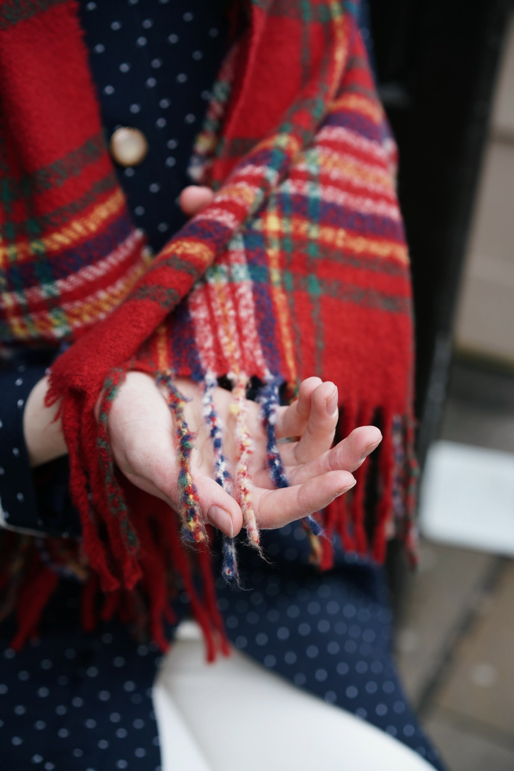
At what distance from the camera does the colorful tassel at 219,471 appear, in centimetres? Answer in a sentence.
Seen from the camera, the colorful tassel at 219,471 lies at a depth of 44.7 cm.
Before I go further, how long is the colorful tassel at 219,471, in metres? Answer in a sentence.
Measured end to end, the colorful tassel at 219,471 is approximately 0.115 m.
